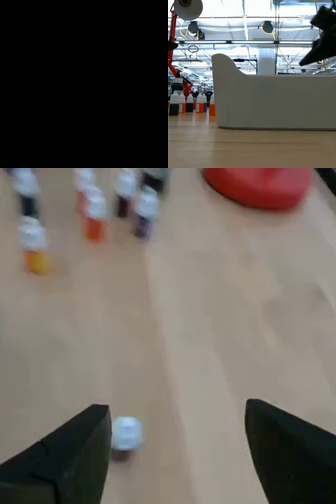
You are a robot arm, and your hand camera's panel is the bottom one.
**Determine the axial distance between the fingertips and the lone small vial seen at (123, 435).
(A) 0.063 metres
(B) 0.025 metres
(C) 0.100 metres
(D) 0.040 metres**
(A) 0.063 metres

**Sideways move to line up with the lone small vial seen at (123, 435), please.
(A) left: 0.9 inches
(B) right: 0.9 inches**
(A) left: 0.9 inches

